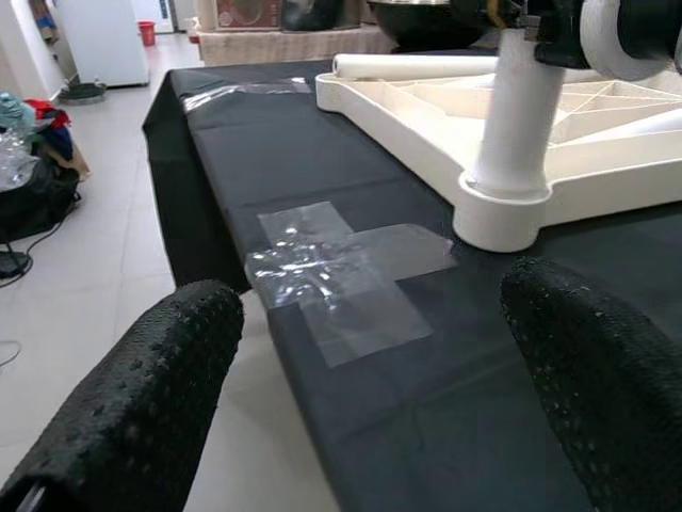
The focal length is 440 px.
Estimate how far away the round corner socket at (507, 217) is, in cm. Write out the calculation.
True size ~ 5.3 cm
Endpoints: (455, 208), (541, 224)
Apparent size = sqrt((541 - 455)**2 + (224 - 208)**2) = 87 px
Depth = focal length * true size / apparent size = 440 * 5.3 / 87 = 26.8 cm
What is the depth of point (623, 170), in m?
0.29
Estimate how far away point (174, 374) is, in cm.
6.8
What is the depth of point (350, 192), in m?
0.35
